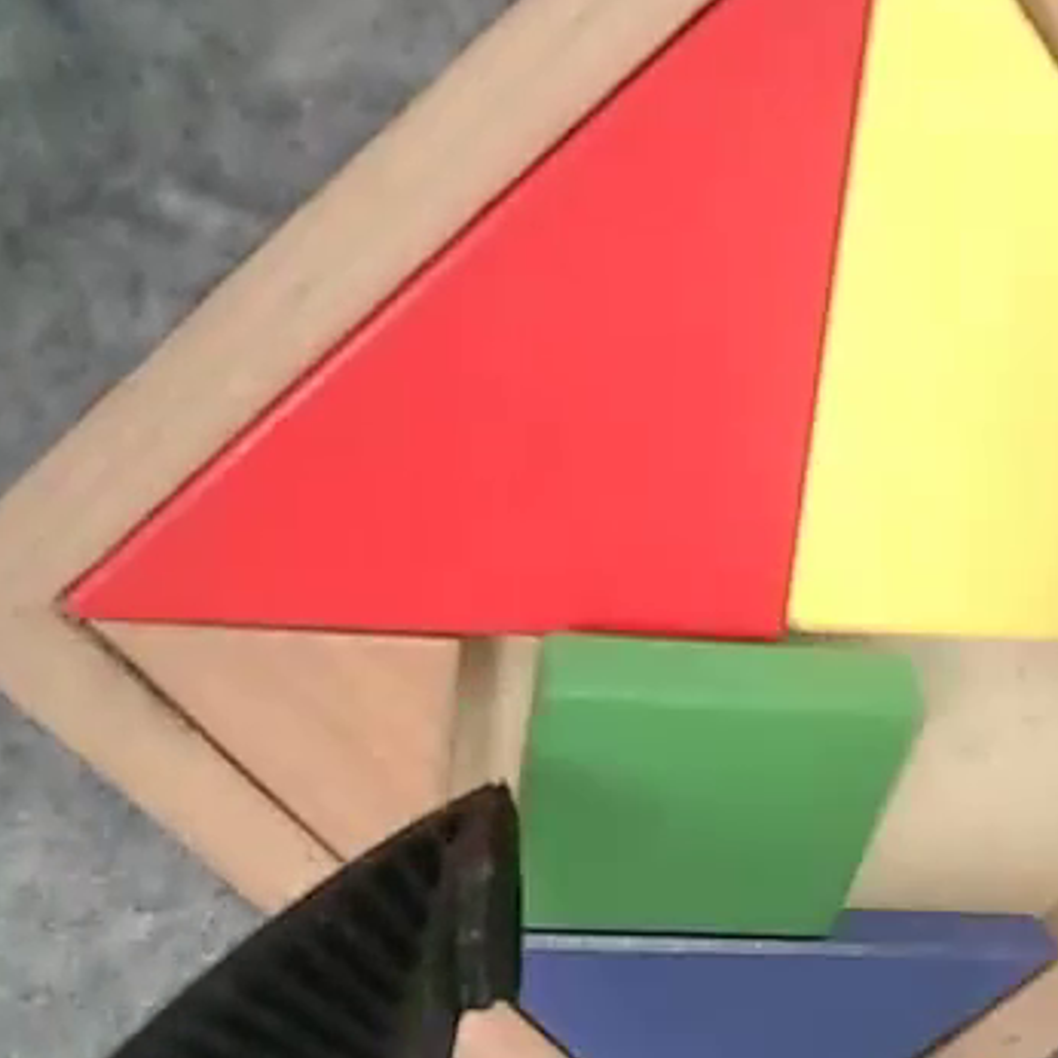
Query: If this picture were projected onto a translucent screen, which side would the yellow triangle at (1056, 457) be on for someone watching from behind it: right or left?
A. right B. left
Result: B. left
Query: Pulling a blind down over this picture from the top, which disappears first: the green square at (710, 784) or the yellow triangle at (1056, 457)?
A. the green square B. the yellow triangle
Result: B. the yellow triangle
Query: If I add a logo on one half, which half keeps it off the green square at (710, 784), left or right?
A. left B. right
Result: A. left
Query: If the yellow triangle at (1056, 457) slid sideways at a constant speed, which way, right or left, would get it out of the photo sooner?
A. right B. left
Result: A. right
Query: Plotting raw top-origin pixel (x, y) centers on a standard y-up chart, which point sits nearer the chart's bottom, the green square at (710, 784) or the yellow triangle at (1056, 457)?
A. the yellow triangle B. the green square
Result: A. the yellow triangle
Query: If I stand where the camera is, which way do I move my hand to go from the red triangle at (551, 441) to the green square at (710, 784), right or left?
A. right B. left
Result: A. right
